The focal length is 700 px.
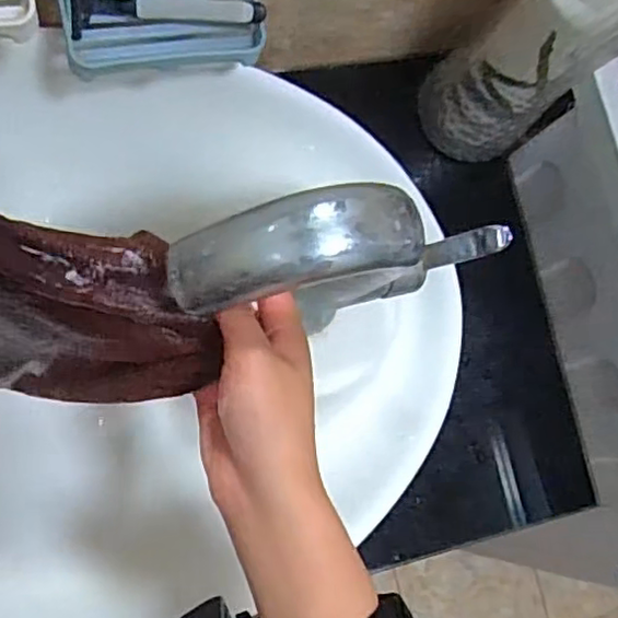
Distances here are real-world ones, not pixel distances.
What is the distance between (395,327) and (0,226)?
0.304m

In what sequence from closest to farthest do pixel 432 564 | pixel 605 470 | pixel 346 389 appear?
pixel 346 389
pixel 605 470
pixel 432 564

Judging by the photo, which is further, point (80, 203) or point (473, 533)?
point (473, 533)

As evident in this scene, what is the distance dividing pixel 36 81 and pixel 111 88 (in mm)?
52

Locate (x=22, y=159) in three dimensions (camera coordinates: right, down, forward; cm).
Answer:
(-21.8, -11.2, 53.0)

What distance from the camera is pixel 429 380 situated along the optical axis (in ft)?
1.706

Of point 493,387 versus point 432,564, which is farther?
point 432,564

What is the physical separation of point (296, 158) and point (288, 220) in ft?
0.808

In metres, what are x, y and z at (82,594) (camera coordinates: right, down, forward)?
(-0.162, 0.204, 0.476)

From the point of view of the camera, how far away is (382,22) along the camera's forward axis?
66.3 cm

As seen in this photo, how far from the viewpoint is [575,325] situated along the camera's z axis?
0.708 meters

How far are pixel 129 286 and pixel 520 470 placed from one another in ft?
1.580

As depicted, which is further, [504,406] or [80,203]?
[504,406]

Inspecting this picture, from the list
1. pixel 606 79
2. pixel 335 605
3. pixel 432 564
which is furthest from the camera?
pixel 432 564

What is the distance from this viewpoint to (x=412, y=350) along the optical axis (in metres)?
0.527

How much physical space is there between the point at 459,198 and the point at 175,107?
0.333 m

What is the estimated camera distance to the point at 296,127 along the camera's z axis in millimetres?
535

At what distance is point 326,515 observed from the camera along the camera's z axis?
12.00 inches

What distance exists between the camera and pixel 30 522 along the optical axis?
512 millimetres

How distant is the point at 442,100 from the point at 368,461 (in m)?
0.358

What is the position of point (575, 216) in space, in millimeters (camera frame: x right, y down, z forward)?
(243, -83, 683)

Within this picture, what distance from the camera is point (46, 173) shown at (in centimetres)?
54.1

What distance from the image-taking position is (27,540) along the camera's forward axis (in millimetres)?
502
